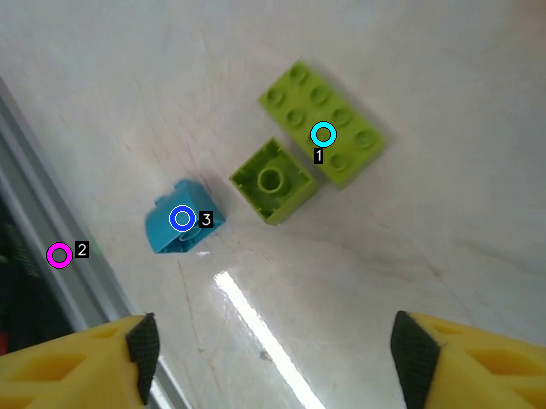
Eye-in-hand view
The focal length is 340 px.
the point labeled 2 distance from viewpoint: 8.9 inches
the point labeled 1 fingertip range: 4.0 inches
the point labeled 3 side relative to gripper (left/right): Left
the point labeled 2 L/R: Left
